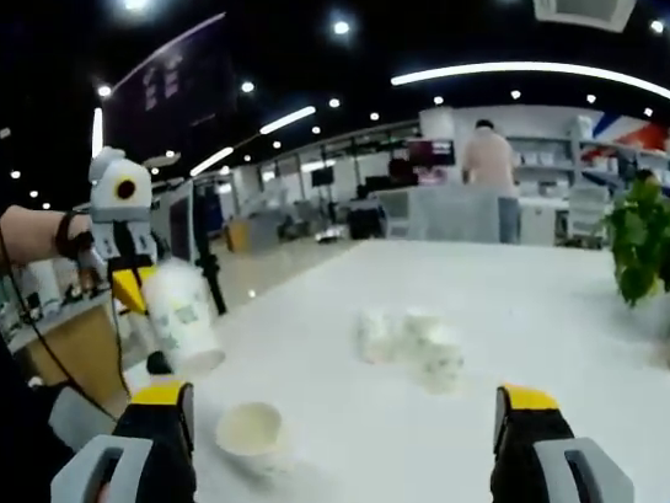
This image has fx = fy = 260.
Input: Of pixel 343,262 and pixel 497,81, which one is farther from the camera?
Output: Pixel 497,81.
Input: Of pixel 518,256 and pixel 412,245, which one is farther from the camera?
Output: Pixel 412,245.
Input: Of pixel 186,292 and pixel 170,434, which one is farther from the camera?
Output: Pixel 186,292.
Input: dist pixel 186,292 to pixel 412,245 (cm)?
Output: 105.7 cm.
Input: What distance is pixel 214,267 from the camera at (cm)?
Output: 80.3 cm.
Input: What's the as-the-crow-flies distance from pixel 343,262 to pixel 214,267 (cm)?
Output: 49.0 cm.
